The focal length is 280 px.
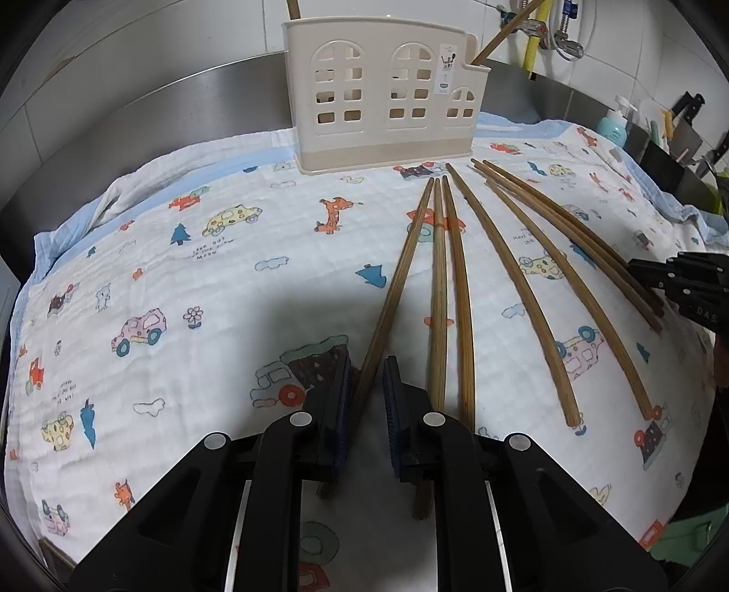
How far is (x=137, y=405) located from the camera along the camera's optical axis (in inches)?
4.12

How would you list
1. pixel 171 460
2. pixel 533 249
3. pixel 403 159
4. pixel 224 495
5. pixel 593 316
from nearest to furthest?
pixel 224 495 < pixel 171 460 < pixel 593 316 < pixel 533 249 < pixel 403 159

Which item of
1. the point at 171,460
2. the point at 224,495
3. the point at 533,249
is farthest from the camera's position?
the point at 533,249

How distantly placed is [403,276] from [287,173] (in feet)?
0.513

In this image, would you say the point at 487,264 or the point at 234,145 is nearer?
the point at 487,264

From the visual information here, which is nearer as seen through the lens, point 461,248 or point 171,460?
point 171,460

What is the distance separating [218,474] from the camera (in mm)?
54

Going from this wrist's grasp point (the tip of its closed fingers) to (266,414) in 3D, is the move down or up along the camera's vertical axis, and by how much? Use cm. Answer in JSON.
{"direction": "down", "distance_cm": 1.9}

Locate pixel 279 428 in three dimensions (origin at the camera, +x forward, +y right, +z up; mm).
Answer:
(74, -26, -40)

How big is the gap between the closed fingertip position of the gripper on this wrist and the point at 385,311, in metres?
0.031

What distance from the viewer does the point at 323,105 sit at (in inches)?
7.30

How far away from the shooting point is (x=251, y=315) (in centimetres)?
14.3

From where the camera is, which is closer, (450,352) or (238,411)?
(238,411)

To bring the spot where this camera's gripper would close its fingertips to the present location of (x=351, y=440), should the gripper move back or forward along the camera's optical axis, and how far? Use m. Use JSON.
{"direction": "back", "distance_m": 0.023}

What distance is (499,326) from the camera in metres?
0.143

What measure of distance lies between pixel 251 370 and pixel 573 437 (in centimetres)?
16.8

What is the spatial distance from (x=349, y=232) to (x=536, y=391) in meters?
0.150

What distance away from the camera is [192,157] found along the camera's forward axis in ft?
0.754

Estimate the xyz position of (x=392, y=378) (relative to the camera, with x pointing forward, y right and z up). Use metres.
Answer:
(0.102, 0.009, -0.031)

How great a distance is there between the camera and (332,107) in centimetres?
18.9

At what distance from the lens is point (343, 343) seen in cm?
13.5

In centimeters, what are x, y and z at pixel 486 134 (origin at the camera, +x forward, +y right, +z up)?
(32.6, 16.9, 22.7)

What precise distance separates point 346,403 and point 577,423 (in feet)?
0.395

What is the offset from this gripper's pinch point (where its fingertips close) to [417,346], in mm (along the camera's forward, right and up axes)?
(4, 25, 9)

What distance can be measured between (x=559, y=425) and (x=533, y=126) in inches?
21.27

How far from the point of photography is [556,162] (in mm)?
293

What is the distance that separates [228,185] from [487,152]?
0.288m
